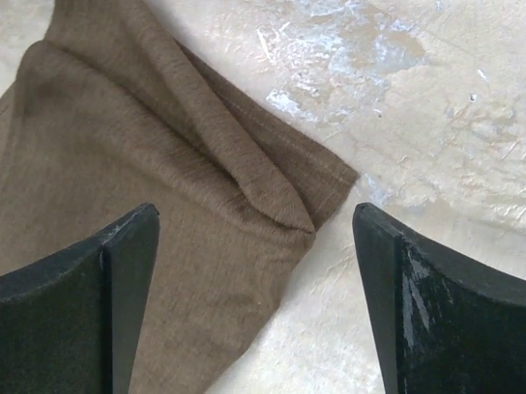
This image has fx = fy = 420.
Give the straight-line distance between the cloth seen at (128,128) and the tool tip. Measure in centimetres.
about 16 cm
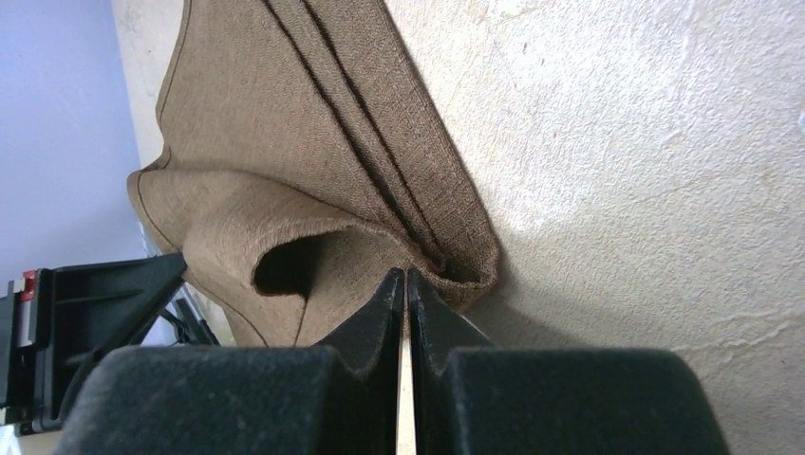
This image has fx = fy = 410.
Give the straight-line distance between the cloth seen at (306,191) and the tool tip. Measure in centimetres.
about 7 cm
